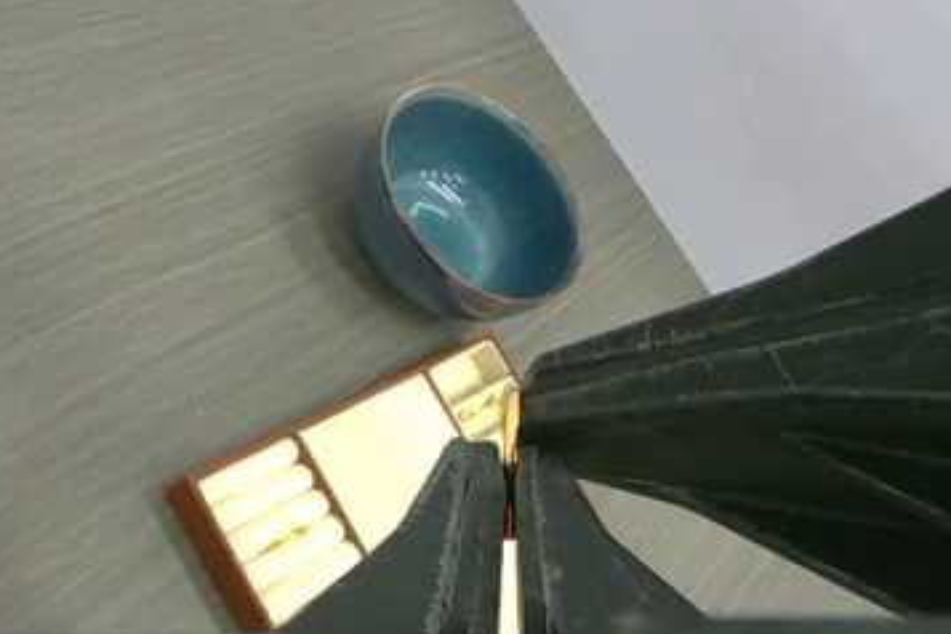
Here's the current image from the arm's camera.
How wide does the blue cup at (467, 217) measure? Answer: 132 mm
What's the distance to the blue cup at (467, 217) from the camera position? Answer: 643 mm
